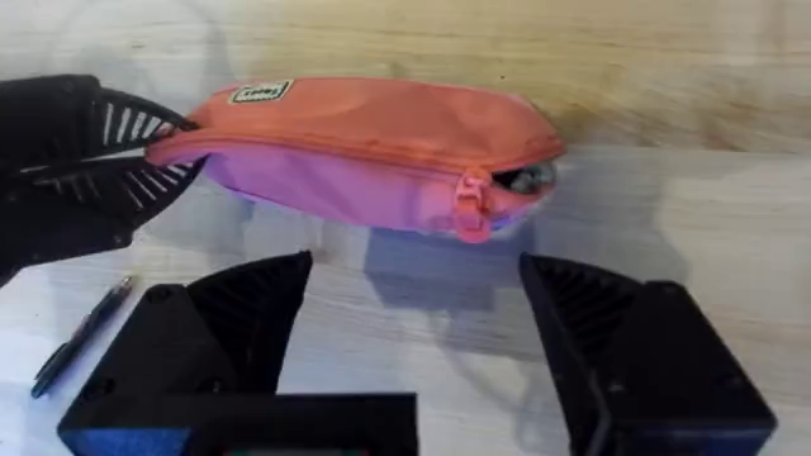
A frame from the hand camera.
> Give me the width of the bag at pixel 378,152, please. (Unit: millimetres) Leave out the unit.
78
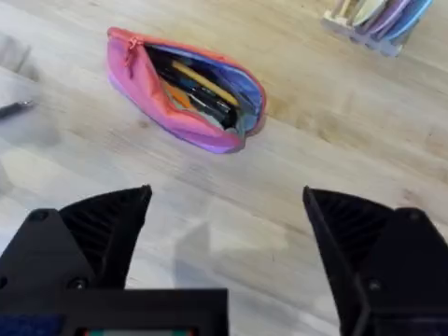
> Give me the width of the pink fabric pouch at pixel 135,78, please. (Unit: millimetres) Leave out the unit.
101
